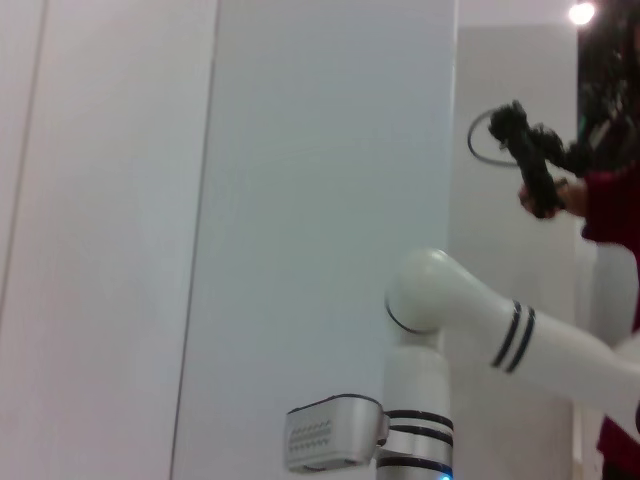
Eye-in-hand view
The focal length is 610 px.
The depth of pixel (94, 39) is 0.72 metres.
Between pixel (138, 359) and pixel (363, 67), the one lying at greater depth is pixel (363, 67).
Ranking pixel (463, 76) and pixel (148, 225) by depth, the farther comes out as pixel (463, 76).
